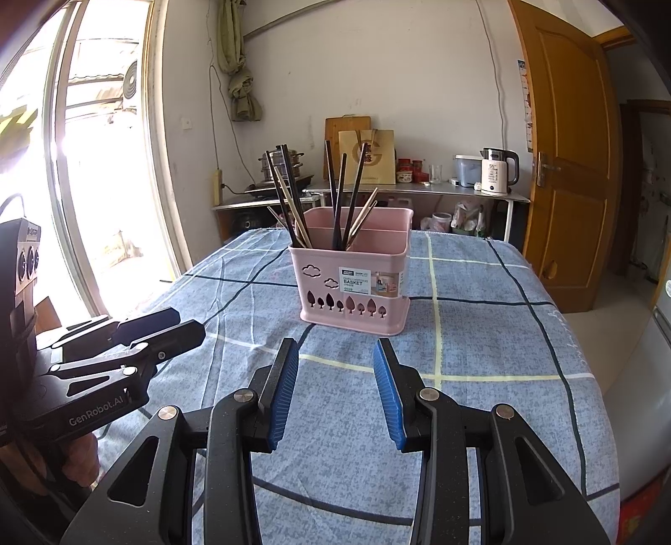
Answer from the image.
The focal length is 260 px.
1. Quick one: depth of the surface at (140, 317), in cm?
Depth: 15.1 cm.
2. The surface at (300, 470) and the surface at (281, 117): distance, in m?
The distance is about 1.948 m.
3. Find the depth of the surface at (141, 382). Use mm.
Depth: 91 mm.
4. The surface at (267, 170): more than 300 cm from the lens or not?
no
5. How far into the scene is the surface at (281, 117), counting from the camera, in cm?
It's 155.0 cm away.
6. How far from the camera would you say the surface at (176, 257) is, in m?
It's 1.362 m away.
